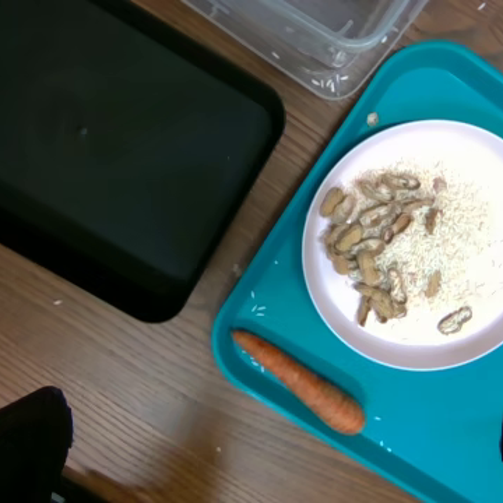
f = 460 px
Sliding the carrot over to the white plate at (440, 140) would move it in the image in this vertical direction: up.
compared to the white plate at (440, 140), the carrot is more to the left in this shot.
